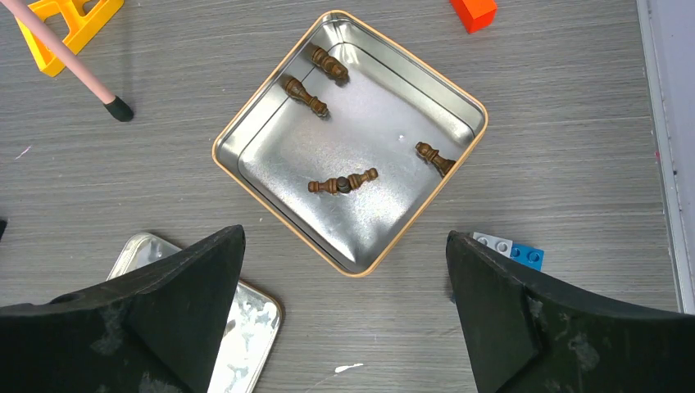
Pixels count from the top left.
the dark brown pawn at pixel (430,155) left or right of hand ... Right.
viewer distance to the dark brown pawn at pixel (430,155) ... 328 mm.
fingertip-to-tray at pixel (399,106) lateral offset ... 53 mm right.
